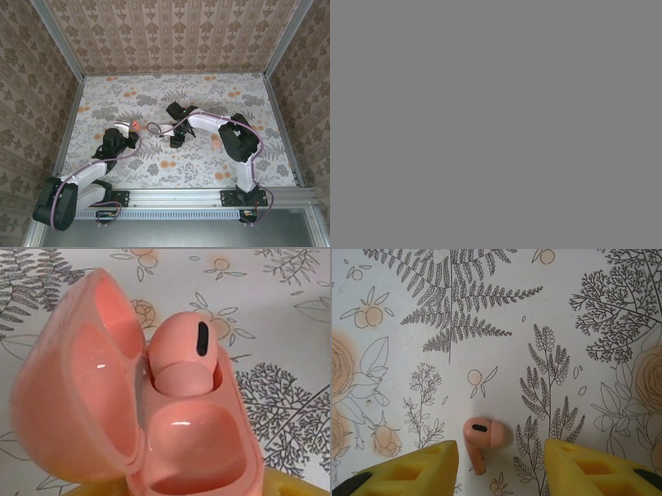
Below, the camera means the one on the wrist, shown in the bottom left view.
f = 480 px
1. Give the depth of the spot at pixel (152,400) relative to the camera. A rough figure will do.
The spot at pixel (152,400) sits 9cm from the camera.
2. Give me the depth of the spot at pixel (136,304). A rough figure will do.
The photo places the spot at pixel (136,304) at a depth of 23cm.
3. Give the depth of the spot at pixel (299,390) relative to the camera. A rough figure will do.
From the lens, the spot at pixel (299,390) is about 22cm away.
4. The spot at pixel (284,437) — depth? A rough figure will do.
The camera sees the spot at pixel (284,437) at a depth of 20cm.
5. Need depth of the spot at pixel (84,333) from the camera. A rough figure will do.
The photo places the spot at pixel (84,333) at a depth of 8cm.
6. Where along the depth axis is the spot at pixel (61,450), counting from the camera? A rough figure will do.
The depth of the spot at pixel (61,450) is 7cm.
